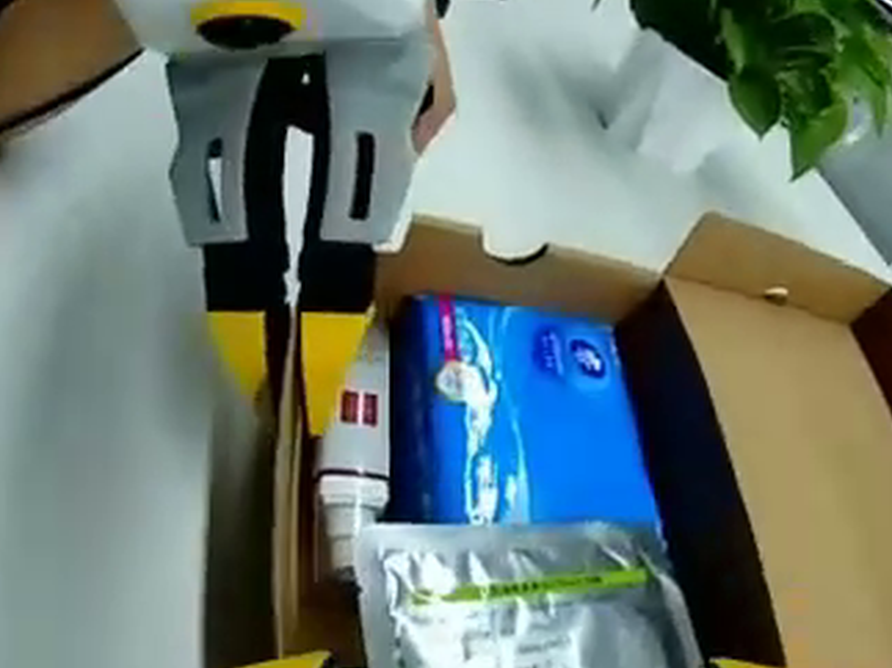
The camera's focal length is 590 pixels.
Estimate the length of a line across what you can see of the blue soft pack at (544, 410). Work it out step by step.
Physical size ~ 10.2 cm
Edge pixels: (392, 409), (629, 412)
Size in the image = sqrt((629 - 392)**2 + (412 - 409)**2) = 237 px
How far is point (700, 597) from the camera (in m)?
0.213
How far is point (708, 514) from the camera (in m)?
0.221
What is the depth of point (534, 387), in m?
0.241
